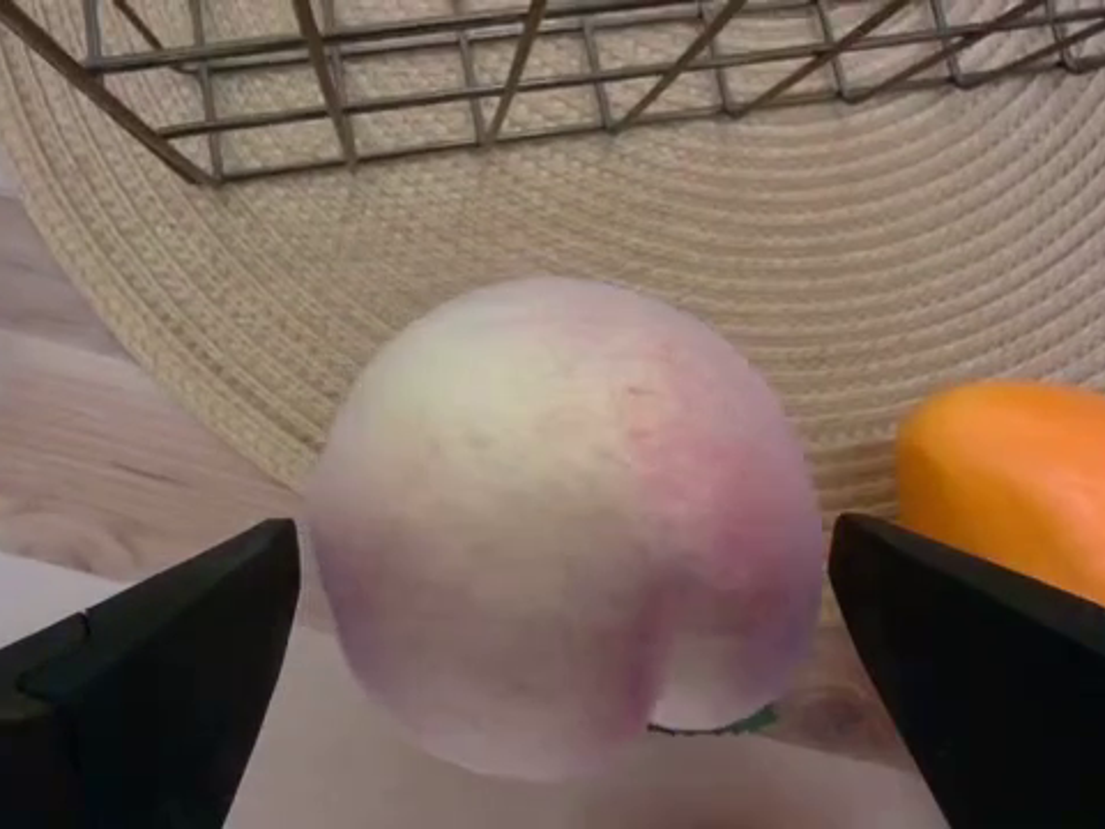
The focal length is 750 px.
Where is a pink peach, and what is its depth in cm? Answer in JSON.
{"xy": [562, 530], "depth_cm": 9.6}
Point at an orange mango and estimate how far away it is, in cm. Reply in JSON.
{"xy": [1064, 507], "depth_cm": 11.4}
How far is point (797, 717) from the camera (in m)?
0.155
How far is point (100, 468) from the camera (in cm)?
15.0
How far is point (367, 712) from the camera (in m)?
0.148
